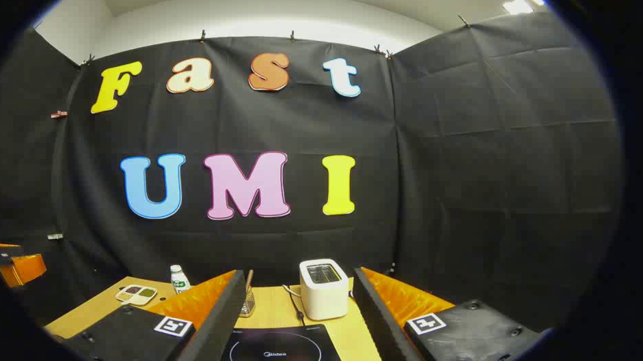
Query: In this image, is pixel column 288, row 155 over 200 centimetres away from the camera?
Result: No.
Query: Is a bottle visible?
Result: Yes.
